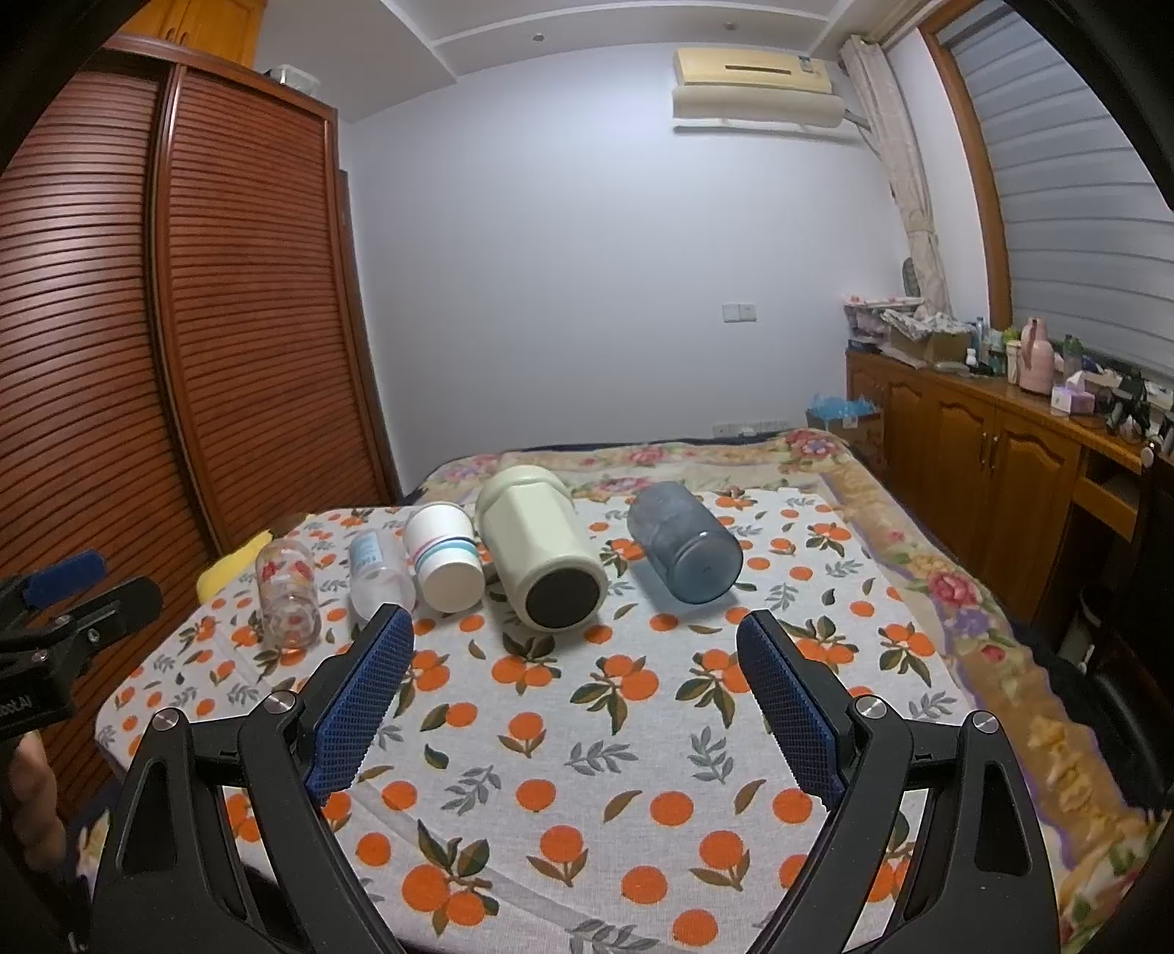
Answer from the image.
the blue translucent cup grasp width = 6.1 centimetres
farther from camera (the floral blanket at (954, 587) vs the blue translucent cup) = the floral blanket
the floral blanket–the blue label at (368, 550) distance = 89.7 centimetres
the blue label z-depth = 35.1 centimetres
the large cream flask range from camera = 29.8 centimetres
